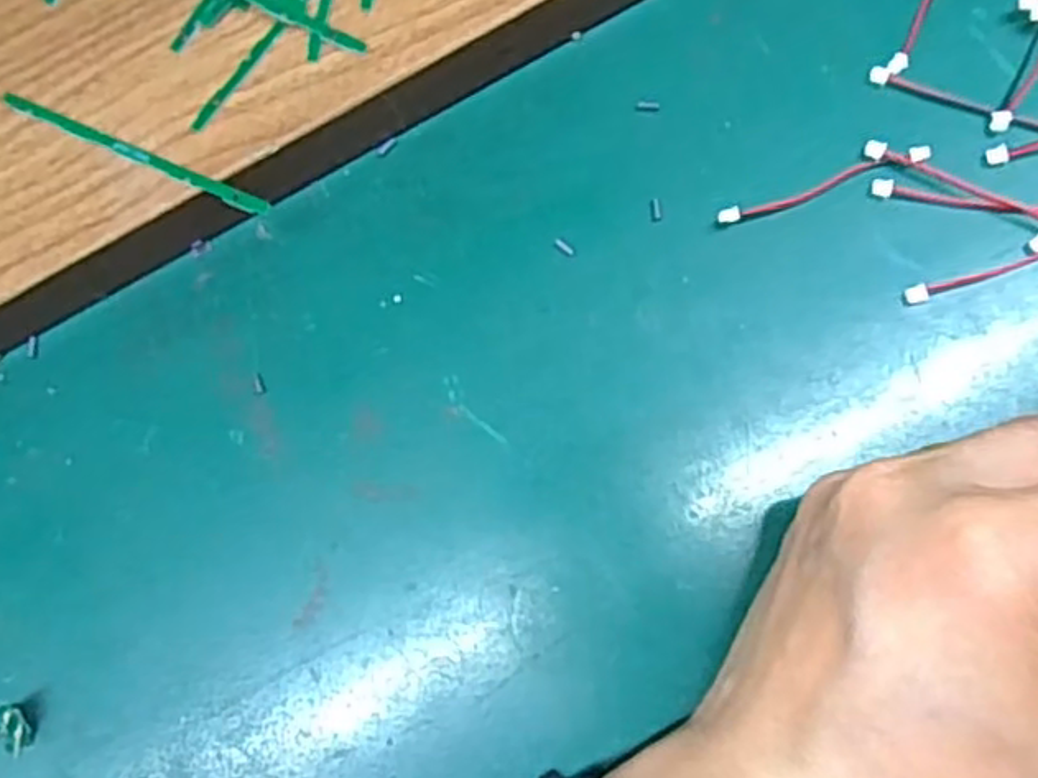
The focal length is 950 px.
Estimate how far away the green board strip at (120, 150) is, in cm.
26.3
